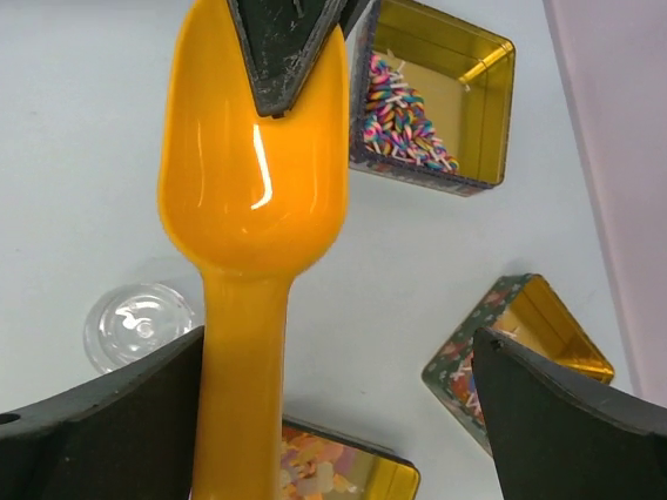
Counting only the direction the gripper points, the scoop is ahead of the jaw tips by 0.04 meters.
